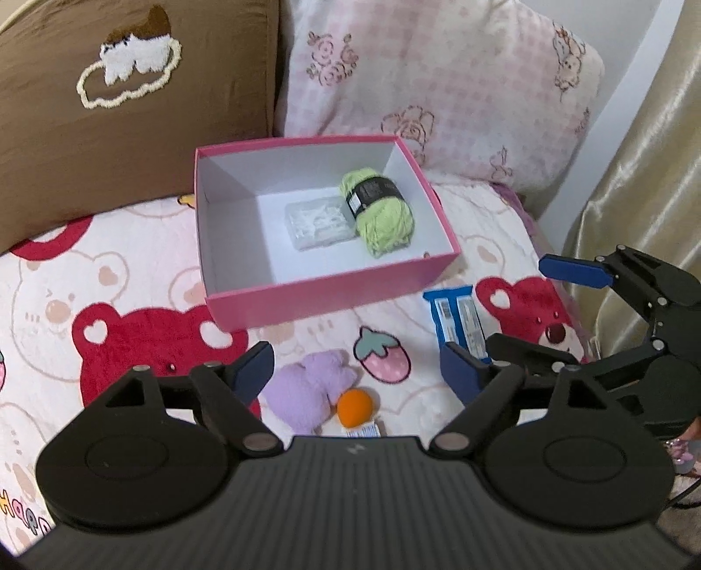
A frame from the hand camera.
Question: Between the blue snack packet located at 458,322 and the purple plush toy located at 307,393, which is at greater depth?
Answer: The blue snack packet, I'd say.

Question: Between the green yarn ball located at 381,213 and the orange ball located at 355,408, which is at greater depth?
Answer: The green yarn ball, I'd say.

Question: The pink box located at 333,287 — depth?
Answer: 34.2 cm.

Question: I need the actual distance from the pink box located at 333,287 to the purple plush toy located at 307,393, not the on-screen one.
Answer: About 11.7 cm, straight-line.

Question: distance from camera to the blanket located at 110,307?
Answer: The blanket located at 110,307 sits about 34.1 cm away.

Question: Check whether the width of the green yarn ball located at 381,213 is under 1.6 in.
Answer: Nope

